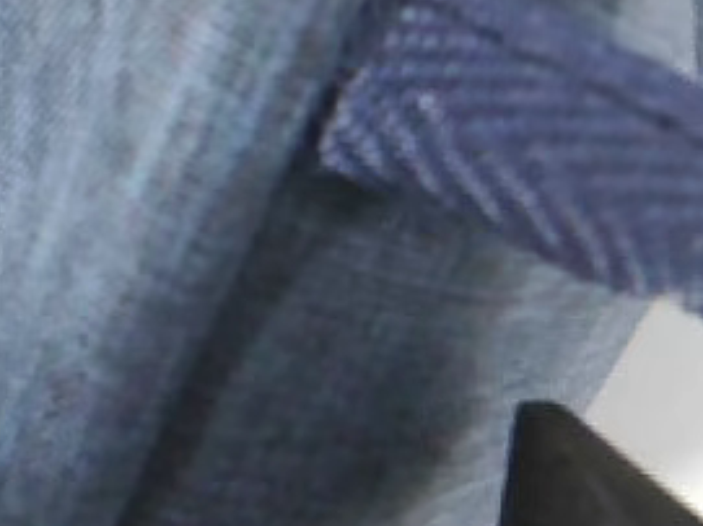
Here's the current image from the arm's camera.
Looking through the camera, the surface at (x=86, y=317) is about 9.4 centimetres away.
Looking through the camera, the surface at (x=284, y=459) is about 10.5 centimetres away.
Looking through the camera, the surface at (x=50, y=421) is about 9.6 centimetres away.
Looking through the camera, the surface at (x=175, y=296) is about 9.2 centimetres away.
